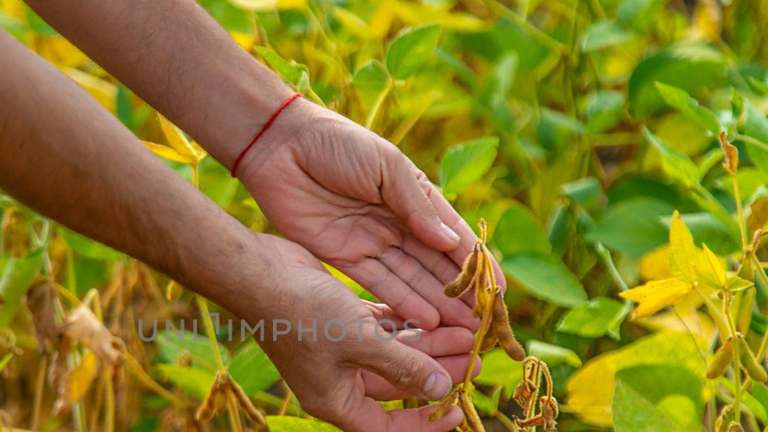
Q1. Longest side of the yellow leaf at (x=635, y=353) — how long? Round it.
A1. 10cm.

Q2. Longest side of the dried soybean pod at (x=505, y=329) — how long? Round it.
A2. 4cm.

Q3. Longest side of the red string bracelet — how long? Round it.
A3. 7cm.

Q4. What distance separates the dried soybean pod at (x=505, y=329) from the camera? Round it.
A4. 77cm.

Q5. narrower than 2cm, the dried soybean pod at (x=505, y=329)? (yes/no)
A5. Yes.

Q6. Distance of the yellow leaf at (x=635, y=353) from the lens? Round it.
A6. 89cm.

